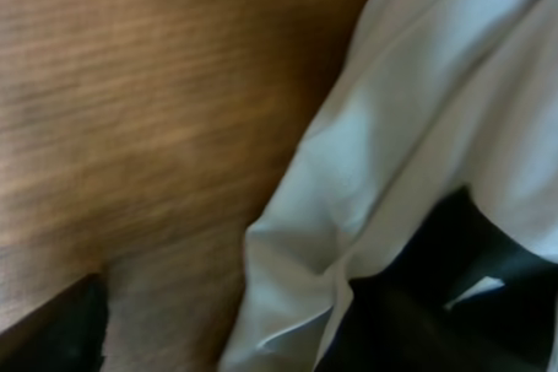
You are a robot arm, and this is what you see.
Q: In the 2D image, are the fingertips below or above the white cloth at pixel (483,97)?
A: below
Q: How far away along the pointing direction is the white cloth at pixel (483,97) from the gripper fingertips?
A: 2.7 cm
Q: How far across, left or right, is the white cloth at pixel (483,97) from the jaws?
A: right by 6.2 cm
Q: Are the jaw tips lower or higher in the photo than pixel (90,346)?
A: higher
